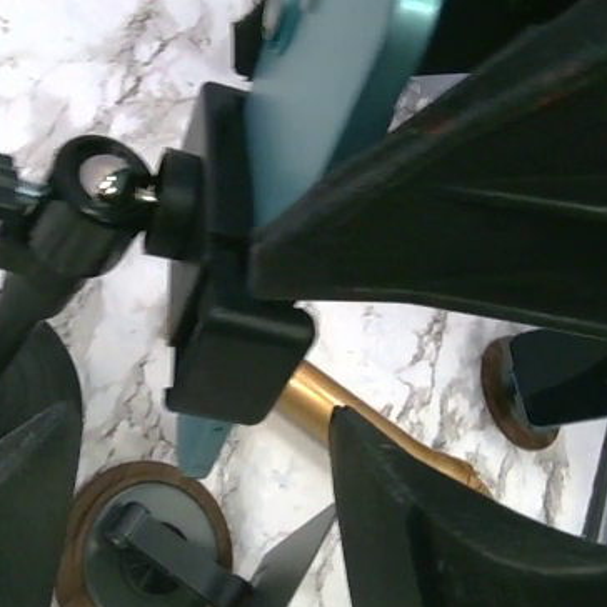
Prompt: If the two objects were actually the same size, which would look smaller in the image, the phone at (354, 0) or the gold cylinder at (311, 399)?
Response: the gold cylinder

Prompt: At a constant speed, which of the phone at (354, 0) or the gold cylinder at (311, 399) would the camera reach sooner if heading straight for it?
Response: the phone

